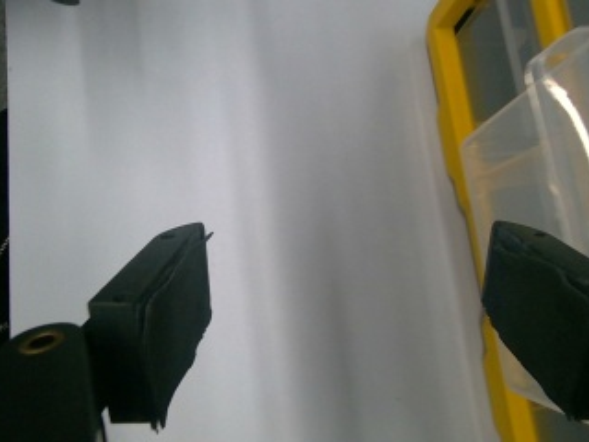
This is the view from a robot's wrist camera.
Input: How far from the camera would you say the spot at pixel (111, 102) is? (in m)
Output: 0.290 m.
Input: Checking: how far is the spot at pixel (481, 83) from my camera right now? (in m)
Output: 0.279 m.
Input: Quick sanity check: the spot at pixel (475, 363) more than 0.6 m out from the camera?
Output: No.
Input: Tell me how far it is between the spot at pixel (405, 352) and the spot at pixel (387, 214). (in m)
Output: 0.101 m.
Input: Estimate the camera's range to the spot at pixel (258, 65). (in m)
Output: 0.308 m.
